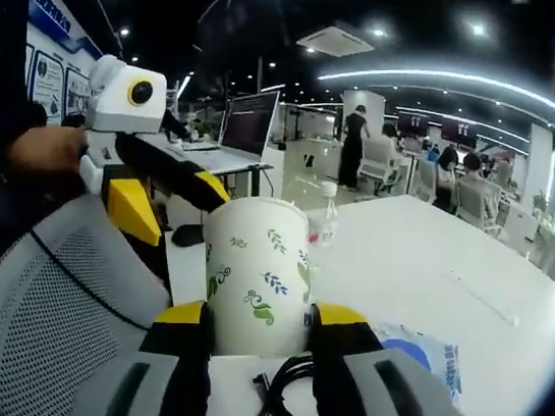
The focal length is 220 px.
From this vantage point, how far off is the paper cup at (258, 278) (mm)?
94 mm
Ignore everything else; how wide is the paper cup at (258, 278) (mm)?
54 mm
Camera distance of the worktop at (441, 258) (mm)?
438 mm
